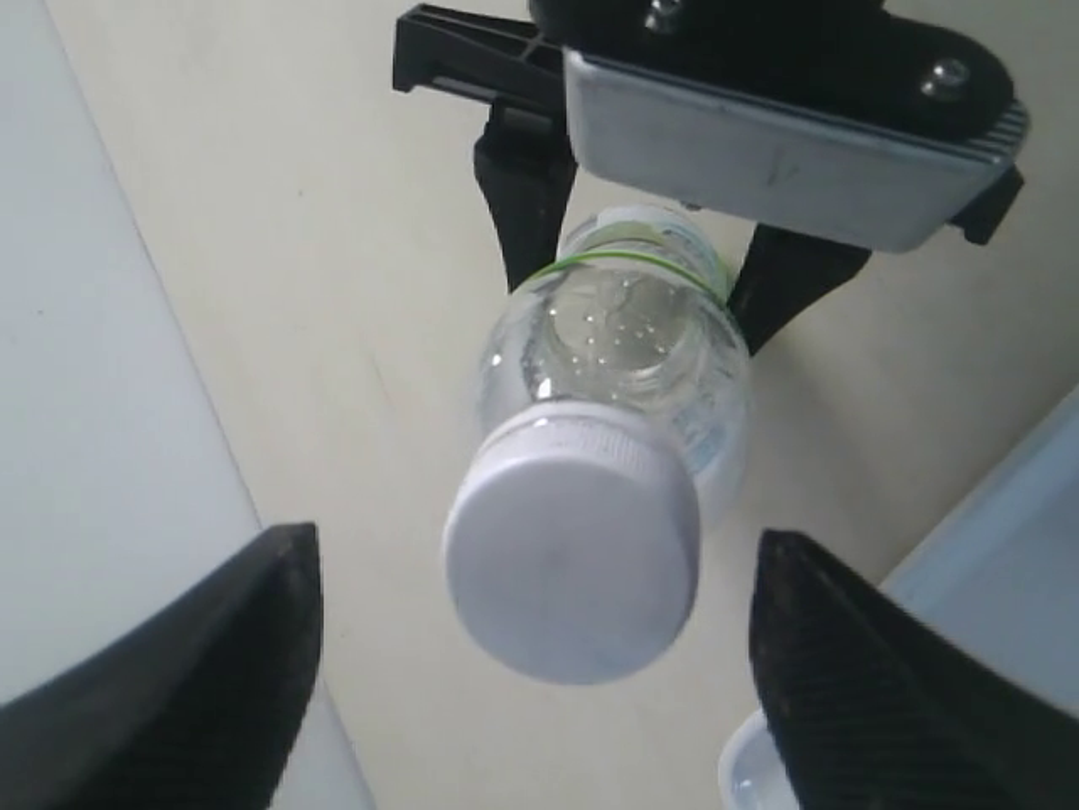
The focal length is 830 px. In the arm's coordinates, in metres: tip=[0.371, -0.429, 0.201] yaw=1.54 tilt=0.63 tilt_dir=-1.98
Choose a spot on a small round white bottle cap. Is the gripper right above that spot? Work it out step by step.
Small round white bottle cap: pixel (570, 544)
Spot straight below the gripper: (547, 588)
Offset right in the picture ≈ 0.005 m
Offset up in the picture ≈ 0.008 m
Picture right, in the arm's axes = (cos(yaw), sin(yaw)) = (cos(1.54), sin(1.54)) = (0.031, 1.000)
Picture up, in the arm's axes = (-sin(yaw), cos(yaw)) = (-1.000, 0.031)
Move = offset right × picture right + offset up × picture up = 0.005 × (0.031, 1.000) + 0.008 × (-1.000, 0.031) = (-0.008, 0.005) m
New position = tip + move = (0.371, -0.429) + (-0.008, 0.005) = (0.363, -0.424) m
Distance to move = √((-0.008)² + 0.005²) = 0.009 m
Lined up (within 0.02 m)? 0.009 < 0.02, so yes
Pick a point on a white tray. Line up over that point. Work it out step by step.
White tray: pixel (990, 581)
Spot straight below the gripper: (547, 588)
Offset right in the picture ≈ 0.039 m
Offset up in the picture ≈ -0.064 m
Picture right, in the arm's axes = (cos(yaw), sin(yaw)) = (cos(1.54), sin(1.54)) = (0.031, 1.000)
Picture up, in the arm's axes = (-sin(yaw), cos(yaw)) = (-1.000, 0.031)
Move = offset right × picture right + offset up × picture up = 0.039 × (0.031, 1.000) + (-0.064) × (-1.000, 0.031) = (0.065, 0.037) m
New position = tip + move = (0.371, -0.429) + (0.065, 0.037) = (0.436, -0.392) m
Distance to move = √(0.065² + 0.037²) = 0.075 m
Lined up already (within 0.02 m)? 0.075 ≥ 0.02, so no
